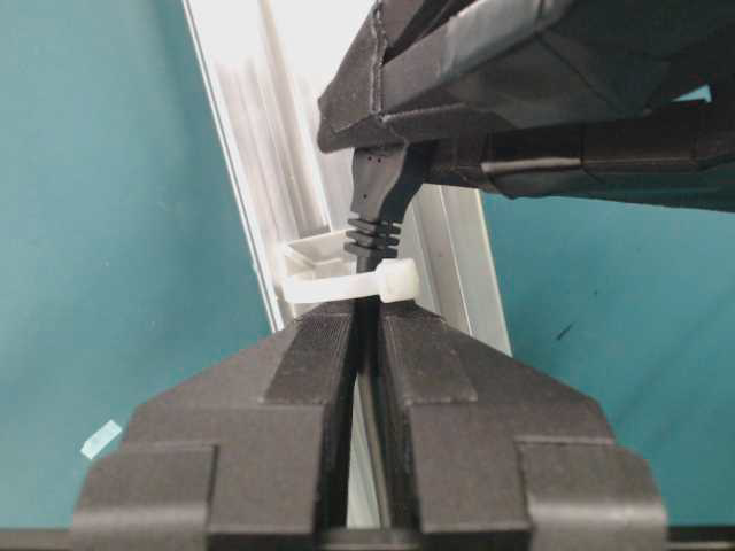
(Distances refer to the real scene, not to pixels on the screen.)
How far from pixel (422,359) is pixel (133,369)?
123 millimeters
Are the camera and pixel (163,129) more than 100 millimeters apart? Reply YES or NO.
YES
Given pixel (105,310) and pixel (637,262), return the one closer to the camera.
Pixel (105,310)
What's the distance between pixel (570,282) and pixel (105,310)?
138 millimeters
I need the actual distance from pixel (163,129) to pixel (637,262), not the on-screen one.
150 millimeters
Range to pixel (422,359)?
104 millimeters
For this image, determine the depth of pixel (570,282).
234 millimeters
